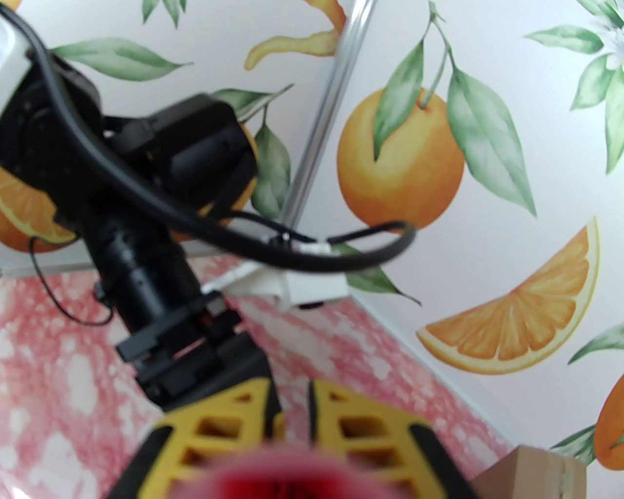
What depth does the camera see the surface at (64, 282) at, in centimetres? The depth is 39.7 centimetres.
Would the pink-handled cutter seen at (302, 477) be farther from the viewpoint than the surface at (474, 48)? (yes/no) no
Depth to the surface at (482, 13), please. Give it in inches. 14.4 inches or so.
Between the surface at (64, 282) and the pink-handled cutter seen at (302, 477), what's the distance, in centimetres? 49.8 centimetres
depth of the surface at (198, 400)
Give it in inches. 5.1 inches from the camera.
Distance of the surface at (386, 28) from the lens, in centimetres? Close to 52.5 centimetres.
